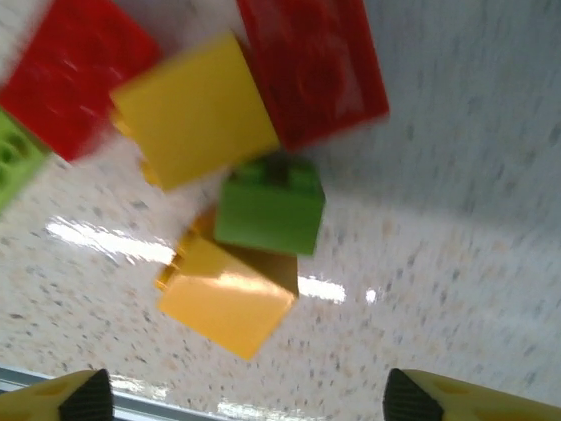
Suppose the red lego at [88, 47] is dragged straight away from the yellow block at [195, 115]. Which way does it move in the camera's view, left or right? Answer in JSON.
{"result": "left"}
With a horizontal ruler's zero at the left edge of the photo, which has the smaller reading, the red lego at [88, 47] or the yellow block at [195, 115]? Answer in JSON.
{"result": "the red lego"}
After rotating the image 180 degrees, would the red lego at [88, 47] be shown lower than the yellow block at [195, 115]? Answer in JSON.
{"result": "yes"}
